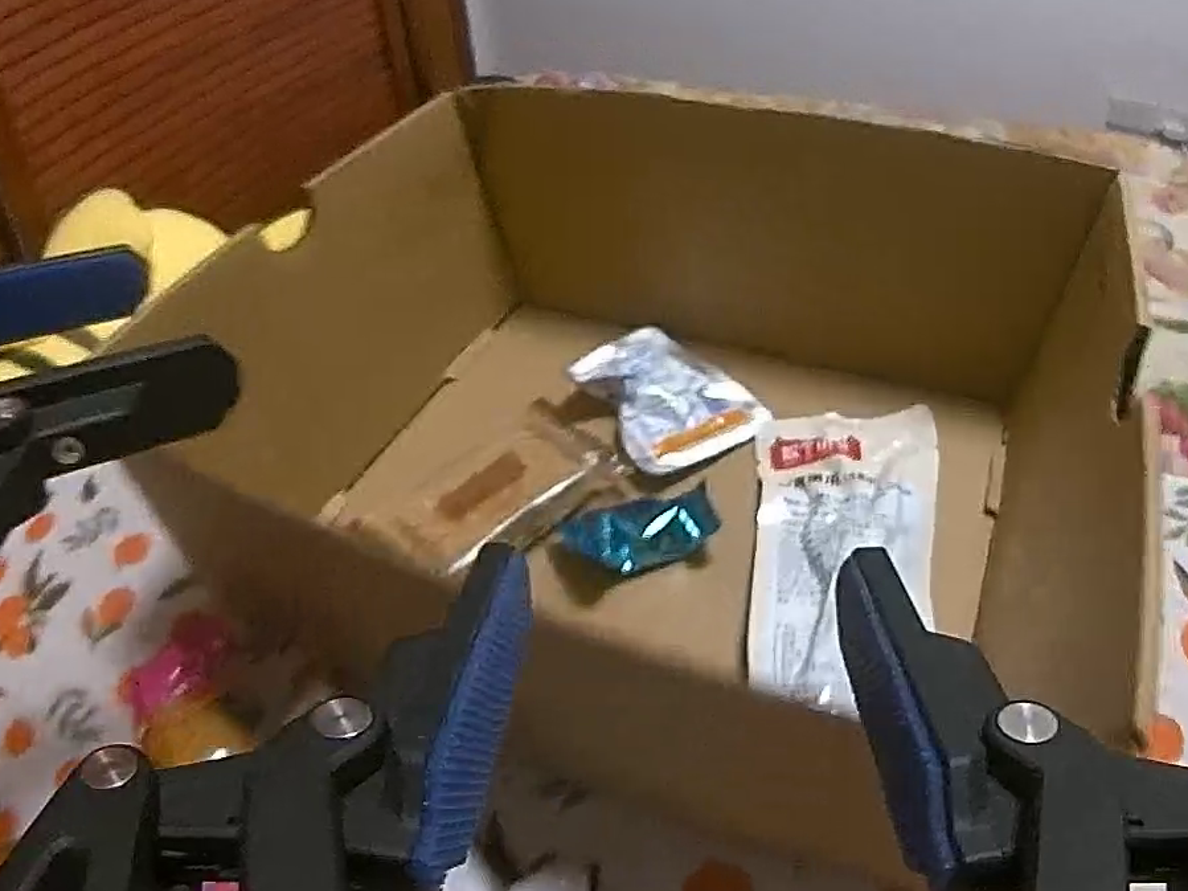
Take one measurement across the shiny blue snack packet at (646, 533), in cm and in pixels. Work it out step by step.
Physical size ≈ 5.5 cm
Edge pixels: (574, 551), (717, 516)
Size in pixels = √((717 − 574)² + (551 − 516)²) = 147 px
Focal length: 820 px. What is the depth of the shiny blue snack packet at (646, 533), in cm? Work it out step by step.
Distance from the camera = focal length × physical size ÷ size in pixels = 820 × 5.5 ÷ 147 = 30.7 cm
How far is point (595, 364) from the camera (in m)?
0.364
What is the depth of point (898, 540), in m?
0.285
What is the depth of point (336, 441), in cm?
32.7
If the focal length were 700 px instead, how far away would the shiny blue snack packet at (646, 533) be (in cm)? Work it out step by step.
Distance from the camera = focal length × physical size ÷ size in pixels = 700 × 5.5 ÷ 147 = 26.2 cm
